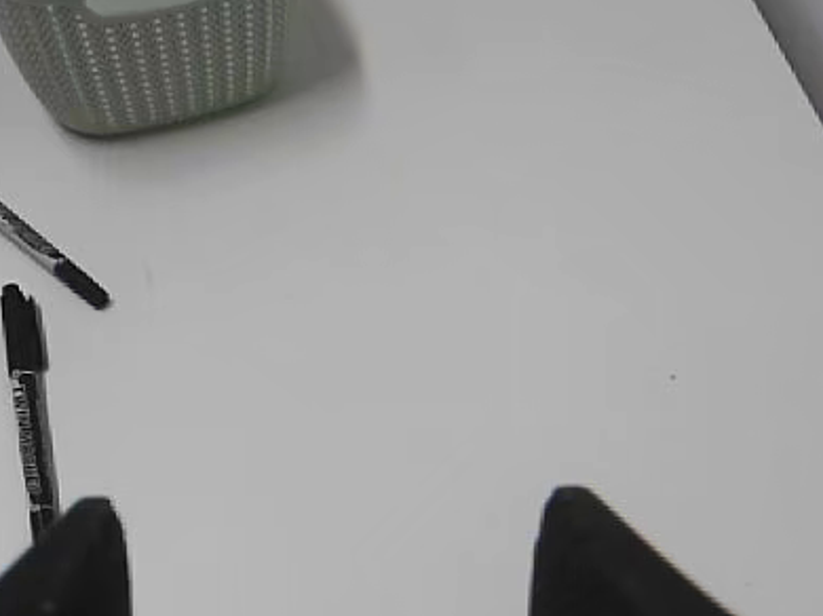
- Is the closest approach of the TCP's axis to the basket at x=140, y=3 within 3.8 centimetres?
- no
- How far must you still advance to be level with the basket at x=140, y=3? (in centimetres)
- 40.8 centimetres in the pointing direction.
